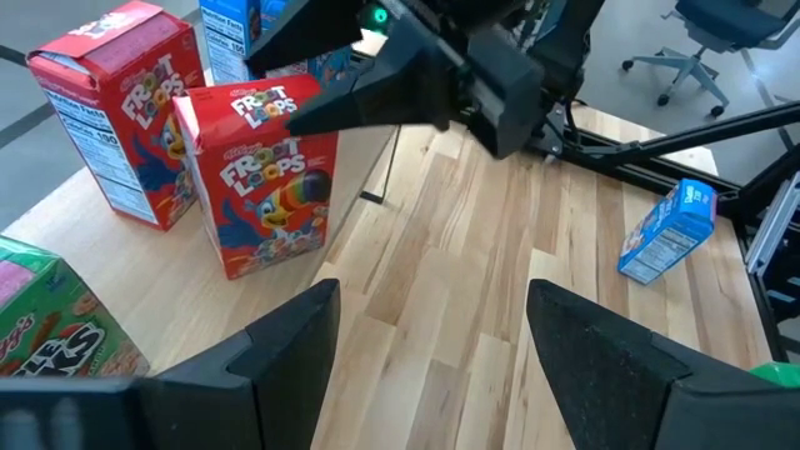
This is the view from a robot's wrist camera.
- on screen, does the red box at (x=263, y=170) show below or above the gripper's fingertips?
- Above.
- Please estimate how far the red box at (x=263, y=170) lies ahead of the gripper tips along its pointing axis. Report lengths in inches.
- 4.3 inches.
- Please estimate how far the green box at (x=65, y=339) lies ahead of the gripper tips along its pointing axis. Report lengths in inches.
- 1.4 inches.
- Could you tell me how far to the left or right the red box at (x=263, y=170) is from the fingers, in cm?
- Left by 8.3 centimeters.
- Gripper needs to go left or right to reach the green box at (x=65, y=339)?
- Left.
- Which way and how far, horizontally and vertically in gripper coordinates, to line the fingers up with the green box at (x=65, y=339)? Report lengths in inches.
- Left by 5.6 inches / down by 1.6 inches.
